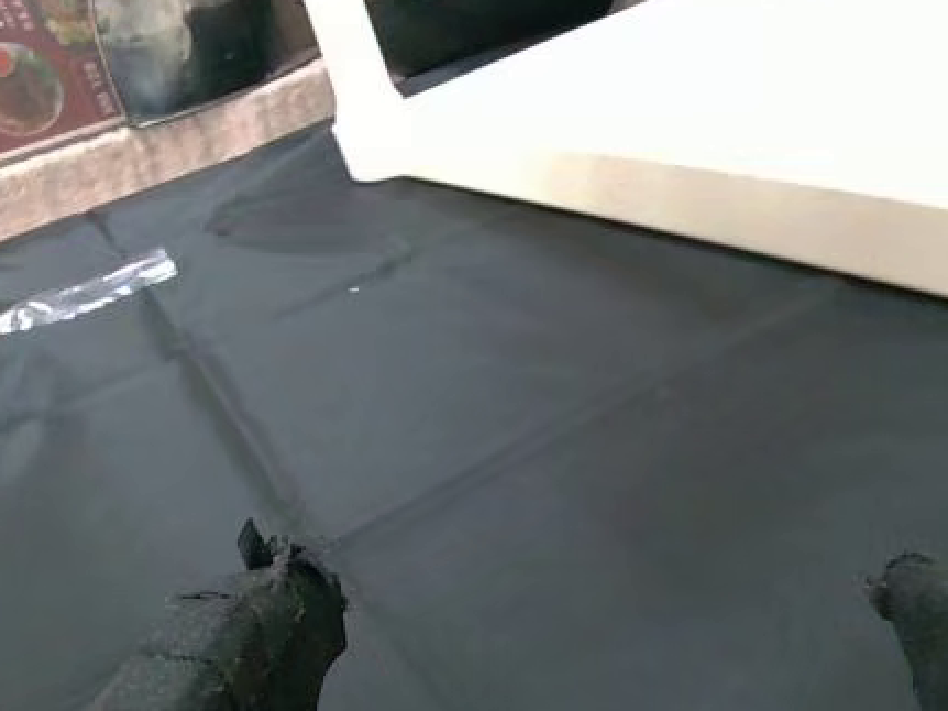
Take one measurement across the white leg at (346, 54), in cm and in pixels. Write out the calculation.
Actual span ≈ 3.5 cm
Endpoints: (324, 61), (379, 46)
Span in the image = √((379 - 324)² + (61 - 46)²) = 57 px
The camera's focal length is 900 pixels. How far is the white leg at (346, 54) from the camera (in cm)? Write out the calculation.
Depth = focal length · actual span / span in the image = 900 · 3.5 / 57 = 55.3 cm
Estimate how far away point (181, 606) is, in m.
0.084
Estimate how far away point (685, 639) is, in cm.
21.9
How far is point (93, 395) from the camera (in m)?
0.409
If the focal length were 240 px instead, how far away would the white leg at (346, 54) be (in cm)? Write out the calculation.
Depth = focal length · actual span / span in the image = 240 · 3.5 / 57 = 14.7 cm
